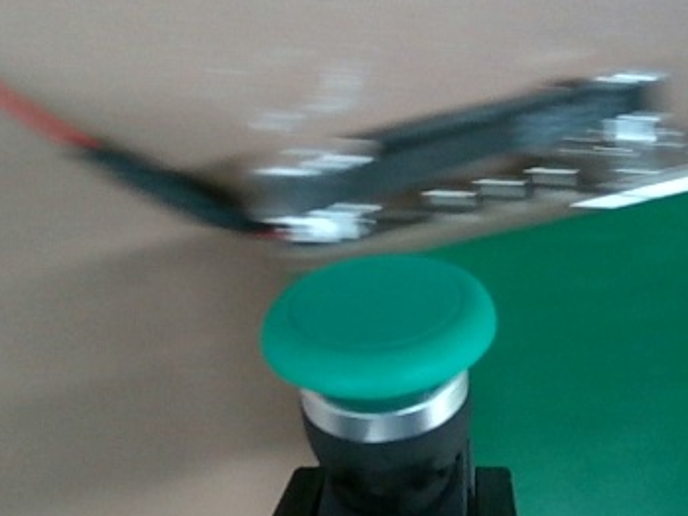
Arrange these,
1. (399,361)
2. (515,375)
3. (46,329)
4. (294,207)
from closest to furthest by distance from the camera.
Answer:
1. (399,361)
2. (294,207)
3. (515,375)
4. (46,329)

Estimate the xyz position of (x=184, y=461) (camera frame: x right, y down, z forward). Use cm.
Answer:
(-5.5, 7.2, 28.3)

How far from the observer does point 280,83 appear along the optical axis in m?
0.244

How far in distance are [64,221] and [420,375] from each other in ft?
0.562

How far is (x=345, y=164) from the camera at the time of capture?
189mm

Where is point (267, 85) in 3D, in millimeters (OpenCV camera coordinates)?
(-24, -54, 243)

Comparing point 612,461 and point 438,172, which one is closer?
point 438,172

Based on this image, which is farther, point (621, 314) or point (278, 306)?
point (621, 314)

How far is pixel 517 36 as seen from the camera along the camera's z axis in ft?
0.811

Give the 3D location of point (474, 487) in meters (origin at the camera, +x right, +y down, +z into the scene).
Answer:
(0.025, 0.044, 0.148)

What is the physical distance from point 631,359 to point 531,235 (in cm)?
5.2

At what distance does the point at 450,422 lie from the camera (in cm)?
12.1

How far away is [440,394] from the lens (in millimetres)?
118

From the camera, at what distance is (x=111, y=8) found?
0.757ft

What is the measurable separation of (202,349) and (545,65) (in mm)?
152

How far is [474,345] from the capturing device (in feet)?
0.380

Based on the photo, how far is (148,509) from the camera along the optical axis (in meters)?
0.287

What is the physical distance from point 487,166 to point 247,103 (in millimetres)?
84

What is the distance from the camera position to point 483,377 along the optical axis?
0.690 ft

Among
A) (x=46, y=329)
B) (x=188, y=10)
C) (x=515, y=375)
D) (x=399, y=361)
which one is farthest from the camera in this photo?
(x=46, y=329)

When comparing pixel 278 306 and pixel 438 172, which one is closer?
pixel 278 306

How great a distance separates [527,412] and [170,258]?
0.407 ft
